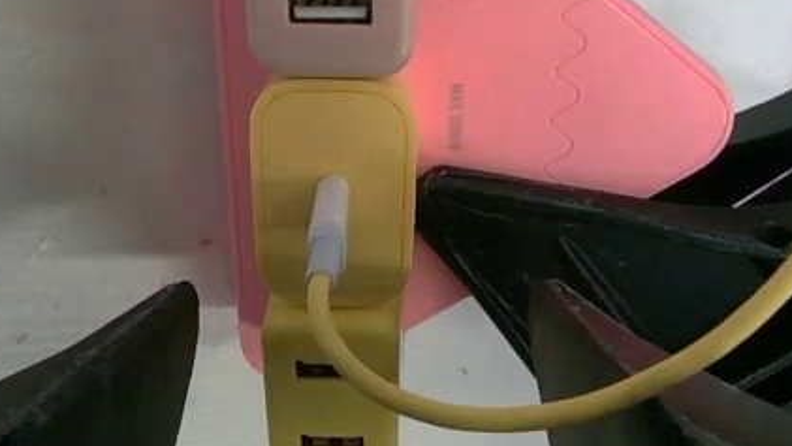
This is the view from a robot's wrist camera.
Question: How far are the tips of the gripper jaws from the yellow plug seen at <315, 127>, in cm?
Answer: 4.4cm

